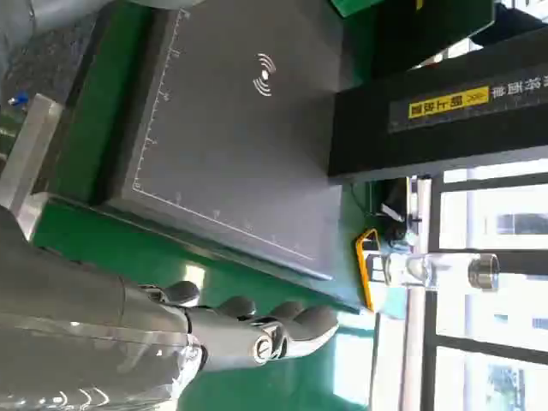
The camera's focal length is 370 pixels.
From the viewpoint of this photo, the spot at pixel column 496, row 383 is 284 cm away.
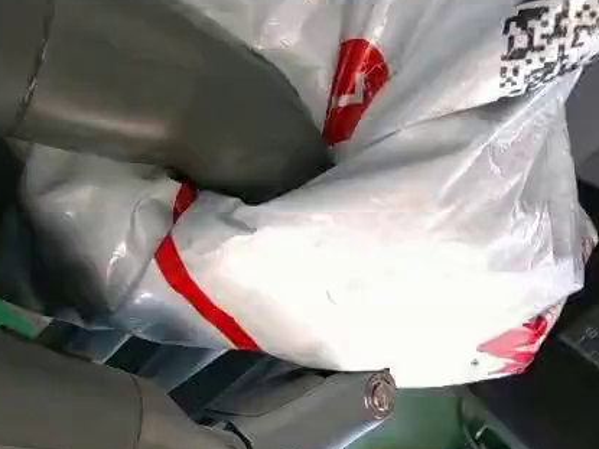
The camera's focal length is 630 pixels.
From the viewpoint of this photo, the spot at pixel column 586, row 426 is 28 cm away.
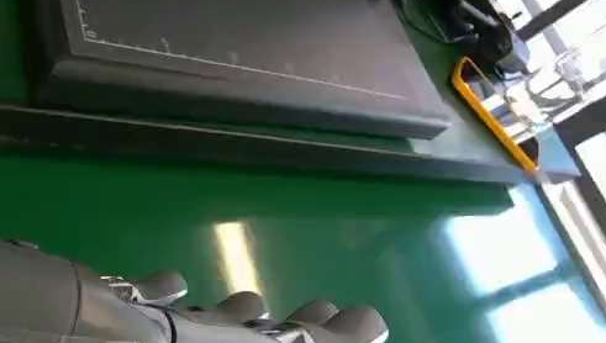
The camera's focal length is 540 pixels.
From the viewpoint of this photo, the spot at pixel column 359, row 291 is 48 cm away.
